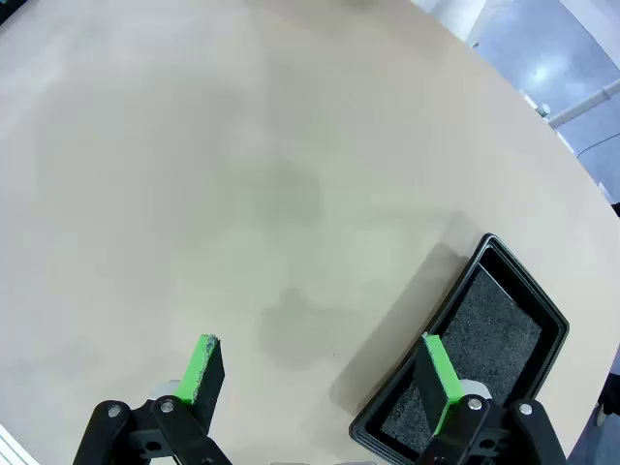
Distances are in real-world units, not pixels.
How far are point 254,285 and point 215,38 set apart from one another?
22.4 cm

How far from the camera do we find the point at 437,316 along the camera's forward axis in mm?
237

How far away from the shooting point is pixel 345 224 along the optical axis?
269mm

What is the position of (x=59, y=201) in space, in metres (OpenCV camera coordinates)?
(-0.205, -0.032, 0.231)

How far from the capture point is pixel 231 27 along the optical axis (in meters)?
0.28

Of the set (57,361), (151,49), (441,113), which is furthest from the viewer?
(441,113)

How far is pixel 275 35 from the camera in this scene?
0.29m

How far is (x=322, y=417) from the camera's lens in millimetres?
242

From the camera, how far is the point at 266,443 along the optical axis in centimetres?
23.2

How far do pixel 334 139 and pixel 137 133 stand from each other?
164mm

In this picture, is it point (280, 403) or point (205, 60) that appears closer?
point (280, 403)

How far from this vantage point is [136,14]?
26.6 centimetres

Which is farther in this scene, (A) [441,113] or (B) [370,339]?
(A) [441,113]

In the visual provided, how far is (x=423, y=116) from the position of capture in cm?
30.0

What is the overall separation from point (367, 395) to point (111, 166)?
10.71 inches

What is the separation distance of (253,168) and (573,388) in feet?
1.34

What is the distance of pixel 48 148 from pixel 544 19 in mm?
1457

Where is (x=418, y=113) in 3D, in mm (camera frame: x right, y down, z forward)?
(100, -117, 300)

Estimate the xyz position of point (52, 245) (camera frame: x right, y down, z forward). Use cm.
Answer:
(-20.7, 0.5, 22.5)

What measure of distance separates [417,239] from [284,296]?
0.387 ft

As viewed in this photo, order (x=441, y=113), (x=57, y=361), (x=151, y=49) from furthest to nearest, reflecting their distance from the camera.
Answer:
(x=441, y=113) → (x=151, y=49) → (x=57, y=361)

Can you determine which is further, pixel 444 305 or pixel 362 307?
pixel 362 307

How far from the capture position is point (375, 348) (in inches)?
10.19
